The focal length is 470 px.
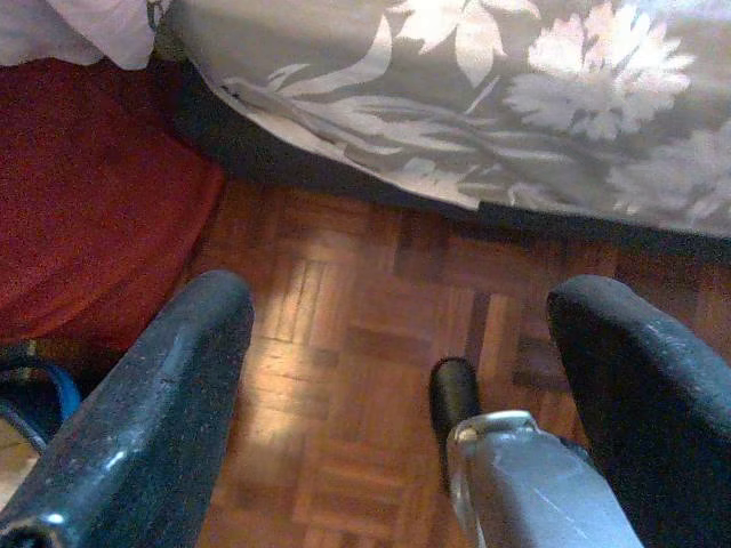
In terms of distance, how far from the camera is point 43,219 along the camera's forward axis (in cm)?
42.9

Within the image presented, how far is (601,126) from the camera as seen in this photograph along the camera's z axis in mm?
332

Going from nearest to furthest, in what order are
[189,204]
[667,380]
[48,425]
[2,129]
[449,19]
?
[667,380], [449,19], [2,129], [48,425], [189,204]

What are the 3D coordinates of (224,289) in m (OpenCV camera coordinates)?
(-0.027, 0.003, 0.088)

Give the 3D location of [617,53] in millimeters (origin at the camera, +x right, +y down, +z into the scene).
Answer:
(160, -141, 294)

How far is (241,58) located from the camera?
34.0 cm

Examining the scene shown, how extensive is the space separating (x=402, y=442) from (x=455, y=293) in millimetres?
227

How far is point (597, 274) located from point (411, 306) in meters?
0.277

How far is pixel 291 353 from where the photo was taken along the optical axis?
2.211 feet

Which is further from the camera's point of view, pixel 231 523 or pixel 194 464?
pixel 231 523

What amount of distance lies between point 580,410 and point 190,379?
73mm

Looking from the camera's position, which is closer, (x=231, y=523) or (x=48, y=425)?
(x=48, y=425)

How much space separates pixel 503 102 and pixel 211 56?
219 millimetres

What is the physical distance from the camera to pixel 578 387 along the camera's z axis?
9.1 cm

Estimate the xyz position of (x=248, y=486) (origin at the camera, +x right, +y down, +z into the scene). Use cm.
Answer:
(-17.4, 31.4, 67.1)

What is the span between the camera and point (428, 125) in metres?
0.372

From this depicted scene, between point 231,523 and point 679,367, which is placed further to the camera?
point 231,523

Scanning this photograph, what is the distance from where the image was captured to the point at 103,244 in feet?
1.663

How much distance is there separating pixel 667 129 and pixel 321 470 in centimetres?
58.7

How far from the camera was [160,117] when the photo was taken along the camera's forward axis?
0.519 metres

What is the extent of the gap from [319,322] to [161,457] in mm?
623

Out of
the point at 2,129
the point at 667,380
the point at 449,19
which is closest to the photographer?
the point at 667,380

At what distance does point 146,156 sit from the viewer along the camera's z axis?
522mm
